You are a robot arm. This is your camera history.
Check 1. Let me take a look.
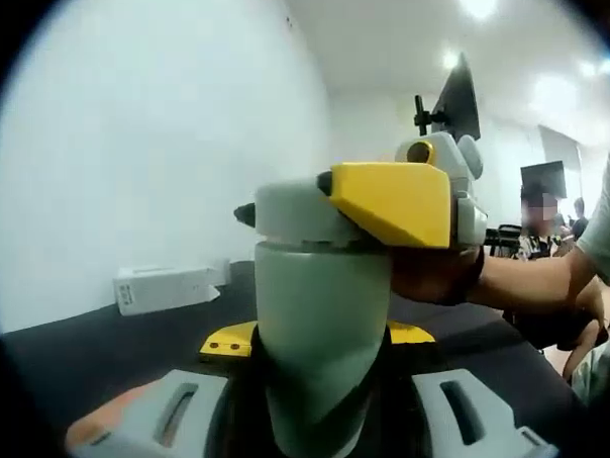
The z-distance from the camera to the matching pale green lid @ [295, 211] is 6.8 centimeters.
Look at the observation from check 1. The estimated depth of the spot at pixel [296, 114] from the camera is 126.4 centimeters.
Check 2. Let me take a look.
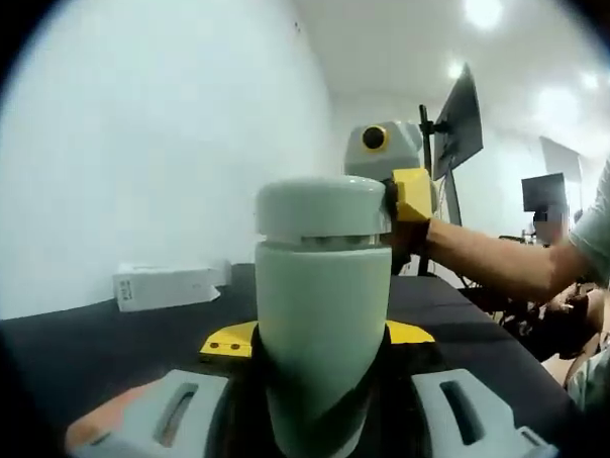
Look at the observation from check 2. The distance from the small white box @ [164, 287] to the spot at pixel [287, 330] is 32.0 centimeters.
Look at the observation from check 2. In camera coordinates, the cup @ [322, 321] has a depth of 6.9 centimeters.
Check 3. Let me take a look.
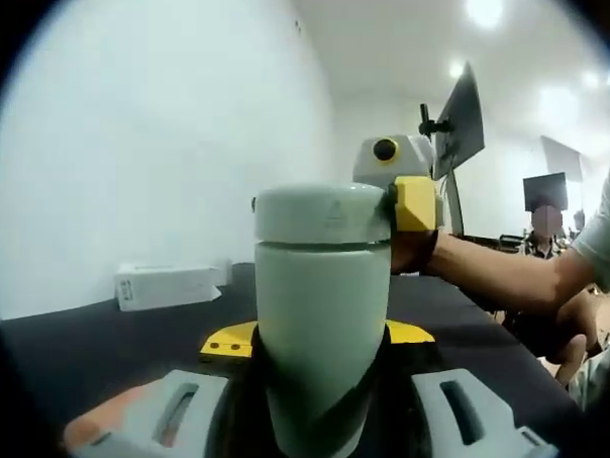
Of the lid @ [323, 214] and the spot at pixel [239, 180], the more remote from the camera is the spot at pixel [239, 180].
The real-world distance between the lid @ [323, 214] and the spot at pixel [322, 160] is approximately 183.9 centimeters.
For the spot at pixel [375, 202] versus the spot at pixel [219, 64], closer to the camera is the spot at pixel [375, 202].
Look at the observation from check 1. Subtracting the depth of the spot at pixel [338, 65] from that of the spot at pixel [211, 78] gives -123.9 centimeters.
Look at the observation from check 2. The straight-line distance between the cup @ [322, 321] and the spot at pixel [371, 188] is 4.9 centimeters.
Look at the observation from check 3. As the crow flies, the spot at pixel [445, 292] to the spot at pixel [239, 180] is 72.5 centimeters.
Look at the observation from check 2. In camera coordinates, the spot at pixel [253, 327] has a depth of 10.1 centimeters.
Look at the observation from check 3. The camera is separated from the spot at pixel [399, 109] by 209.7 centimeters.
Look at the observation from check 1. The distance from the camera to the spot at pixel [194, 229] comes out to 52.9 centimeters.
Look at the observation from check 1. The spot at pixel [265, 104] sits 87.0 centimeters from the camera.
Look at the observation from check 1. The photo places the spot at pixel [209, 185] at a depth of 58.4 centimeters.
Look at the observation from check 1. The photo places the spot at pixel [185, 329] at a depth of 24.7 centimeters.
